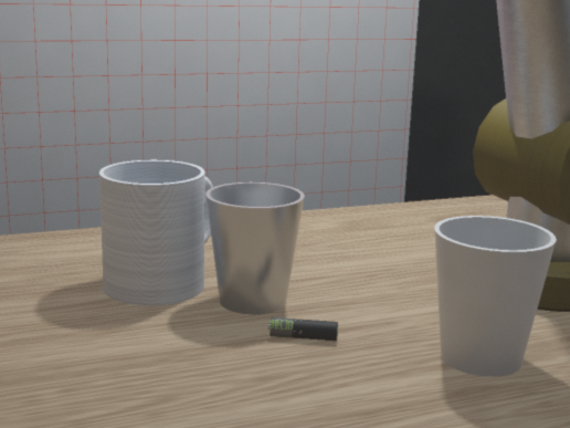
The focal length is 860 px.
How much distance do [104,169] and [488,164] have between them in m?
0.325

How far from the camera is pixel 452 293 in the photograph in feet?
1.891

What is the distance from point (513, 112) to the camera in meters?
0.700

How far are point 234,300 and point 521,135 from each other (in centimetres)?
26.9

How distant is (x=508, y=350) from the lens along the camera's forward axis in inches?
22.77

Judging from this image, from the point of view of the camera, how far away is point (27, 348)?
60.3cm

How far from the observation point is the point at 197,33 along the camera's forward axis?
1110mm

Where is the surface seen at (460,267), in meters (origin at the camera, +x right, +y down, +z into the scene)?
(0.115, 0.035, 0.564)

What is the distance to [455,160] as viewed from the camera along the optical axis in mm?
2333

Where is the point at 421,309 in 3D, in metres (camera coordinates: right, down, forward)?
(0.111, 0.077, 0.697)

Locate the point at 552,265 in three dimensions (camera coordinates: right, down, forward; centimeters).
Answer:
(22.0, 4.3, 70.3)

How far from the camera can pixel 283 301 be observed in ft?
2.254

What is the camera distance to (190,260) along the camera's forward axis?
693mm

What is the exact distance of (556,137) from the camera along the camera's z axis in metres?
0.672

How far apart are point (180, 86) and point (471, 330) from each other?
65.3 cm
